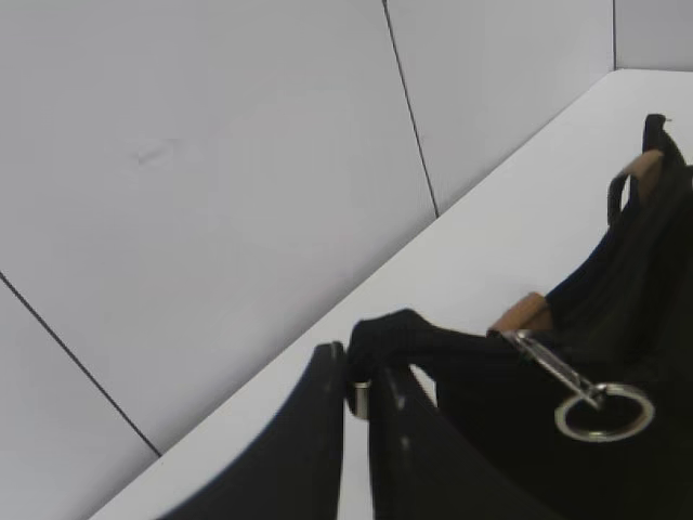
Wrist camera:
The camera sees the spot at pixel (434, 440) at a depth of 3.2 in.
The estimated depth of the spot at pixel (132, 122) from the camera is 16.6 in.
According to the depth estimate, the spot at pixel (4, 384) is 16.2 in from the camera.
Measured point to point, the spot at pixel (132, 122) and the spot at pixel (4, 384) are 8.8 in apart.
